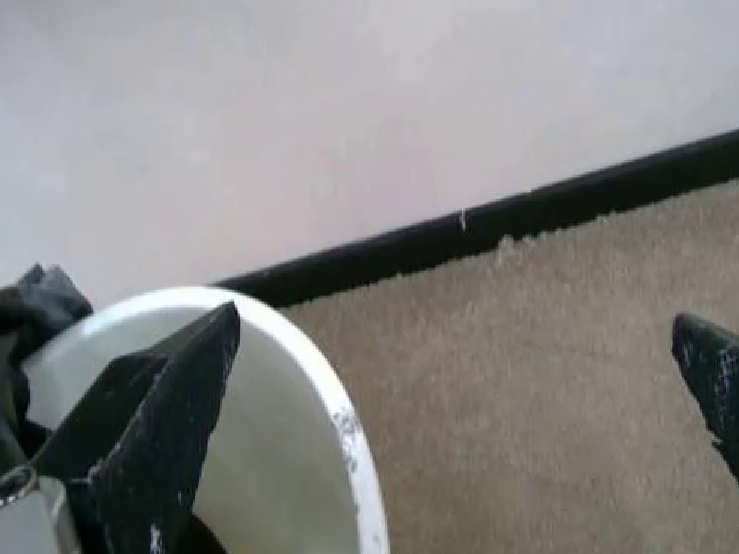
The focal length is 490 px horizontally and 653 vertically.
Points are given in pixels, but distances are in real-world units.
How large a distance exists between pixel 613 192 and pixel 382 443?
0.33 m

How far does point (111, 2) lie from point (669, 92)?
0.50 m

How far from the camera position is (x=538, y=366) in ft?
1.60

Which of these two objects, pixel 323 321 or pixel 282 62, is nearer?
pixel 282 62

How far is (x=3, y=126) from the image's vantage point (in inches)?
17.21

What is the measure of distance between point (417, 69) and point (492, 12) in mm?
71

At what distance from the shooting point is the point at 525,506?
426 mm

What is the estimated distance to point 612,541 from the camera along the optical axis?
39.3cm

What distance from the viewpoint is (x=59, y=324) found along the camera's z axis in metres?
0.27

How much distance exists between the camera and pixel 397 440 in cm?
49.0

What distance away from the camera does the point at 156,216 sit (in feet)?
1.65

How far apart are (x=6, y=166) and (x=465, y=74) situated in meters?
0.42

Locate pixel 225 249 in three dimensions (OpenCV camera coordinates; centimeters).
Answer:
(-15.6, -2.2, 53.9)

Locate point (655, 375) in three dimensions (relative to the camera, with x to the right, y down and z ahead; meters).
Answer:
(0.279, 0.072, 0.451)

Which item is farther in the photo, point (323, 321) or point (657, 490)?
point (323, 321)

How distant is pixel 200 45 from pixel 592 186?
1.343ft

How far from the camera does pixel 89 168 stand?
1.532 ft

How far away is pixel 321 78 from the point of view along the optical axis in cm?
43.0

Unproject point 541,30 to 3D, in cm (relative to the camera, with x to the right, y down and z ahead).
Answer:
(14.9, -15.9, 41.7)

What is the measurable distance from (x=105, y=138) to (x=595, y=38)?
443 mm
